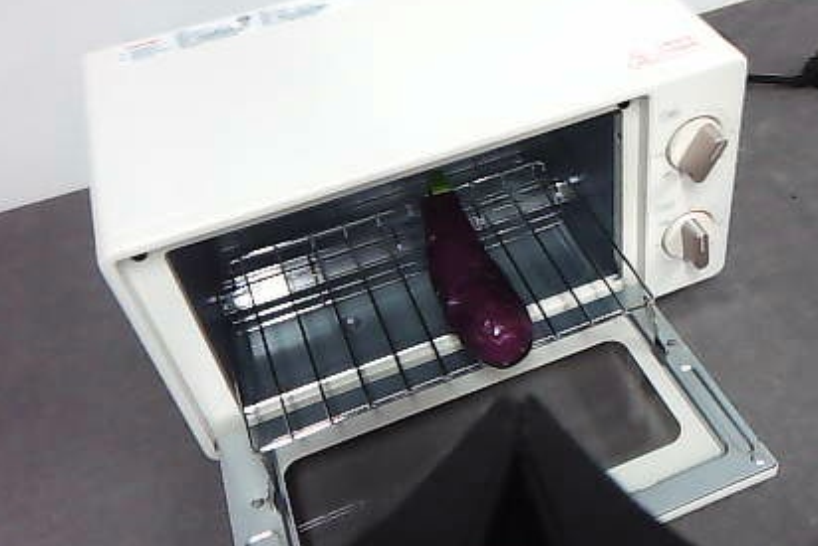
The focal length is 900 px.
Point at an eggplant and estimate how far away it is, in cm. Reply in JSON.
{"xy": [475, 288], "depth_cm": 51.7}
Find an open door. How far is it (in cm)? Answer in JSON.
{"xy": [676, 467], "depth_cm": 50.5}
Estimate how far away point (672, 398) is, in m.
0.544
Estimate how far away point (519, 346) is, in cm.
49.8
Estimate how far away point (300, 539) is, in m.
0.543
